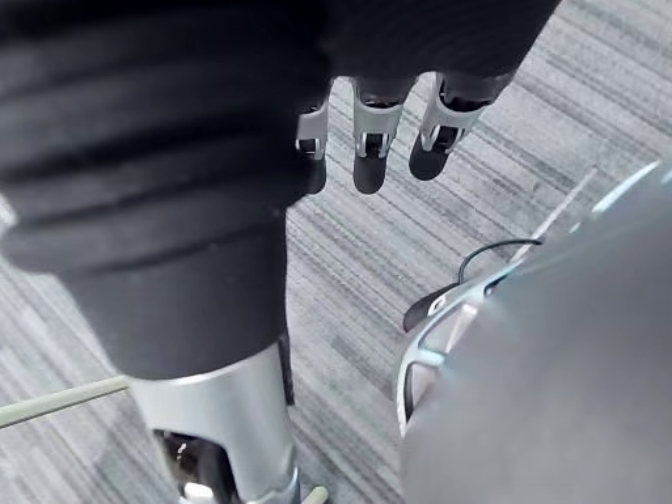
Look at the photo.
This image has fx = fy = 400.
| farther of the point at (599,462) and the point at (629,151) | point at (629,151) |
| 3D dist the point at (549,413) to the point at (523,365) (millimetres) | 13 |
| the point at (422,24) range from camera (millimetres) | 65 |
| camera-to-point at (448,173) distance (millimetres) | 601 |
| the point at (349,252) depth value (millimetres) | 628 |
